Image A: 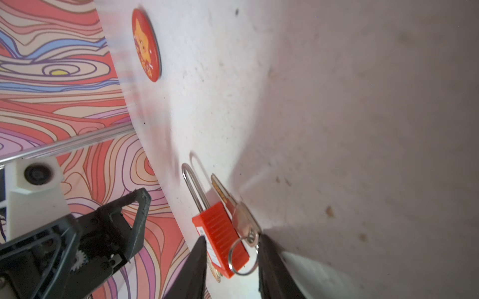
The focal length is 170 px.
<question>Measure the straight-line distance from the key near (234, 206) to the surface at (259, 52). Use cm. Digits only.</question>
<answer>8.4</answer>
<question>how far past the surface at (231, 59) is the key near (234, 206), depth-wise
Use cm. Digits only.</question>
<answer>4.3</answer>
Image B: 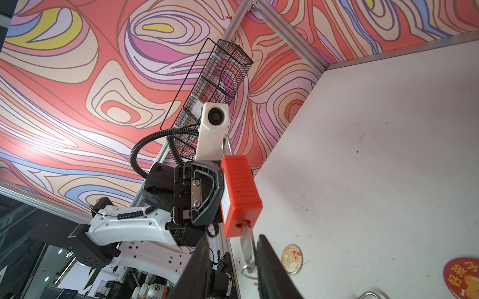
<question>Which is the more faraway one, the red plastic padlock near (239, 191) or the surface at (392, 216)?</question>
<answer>surface at (392, 216)</answer>
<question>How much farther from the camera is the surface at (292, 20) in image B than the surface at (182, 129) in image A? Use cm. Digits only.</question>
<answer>44.4</answer>
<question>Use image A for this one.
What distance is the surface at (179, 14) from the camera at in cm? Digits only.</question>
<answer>8.5</answer>
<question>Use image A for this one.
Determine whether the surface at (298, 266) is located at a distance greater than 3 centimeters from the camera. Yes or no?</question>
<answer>yes</answer>
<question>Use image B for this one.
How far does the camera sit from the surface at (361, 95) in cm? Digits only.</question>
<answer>44.0</answer>
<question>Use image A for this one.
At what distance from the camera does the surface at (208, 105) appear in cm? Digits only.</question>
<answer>9.4</answer>
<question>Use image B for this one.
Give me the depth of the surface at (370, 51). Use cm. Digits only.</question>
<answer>49.2</answer>
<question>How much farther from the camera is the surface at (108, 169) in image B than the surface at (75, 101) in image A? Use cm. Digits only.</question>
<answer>14.6</answer>
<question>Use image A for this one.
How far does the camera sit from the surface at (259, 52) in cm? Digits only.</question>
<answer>5.3</answer>
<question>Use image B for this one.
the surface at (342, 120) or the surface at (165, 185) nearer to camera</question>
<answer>surface at (165, 185)</answer>
